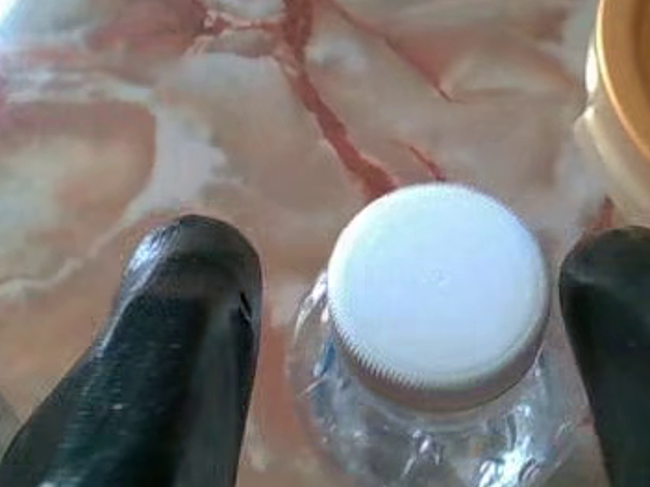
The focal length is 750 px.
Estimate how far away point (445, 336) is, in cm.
9.3
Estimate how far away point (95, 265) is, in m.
0.249
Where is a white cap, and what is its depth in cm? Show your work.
Position in the image: (437, 273)
Endpoints: (437, 184), (437, 408)
Size in the image = 408 - 184 = 224 px
True size ≈ 3.0 cm
Depth = focal length × true size / size in the image = 750 × 3.0 / 224 = 10.0 cm
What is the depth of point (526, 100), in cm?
26.3
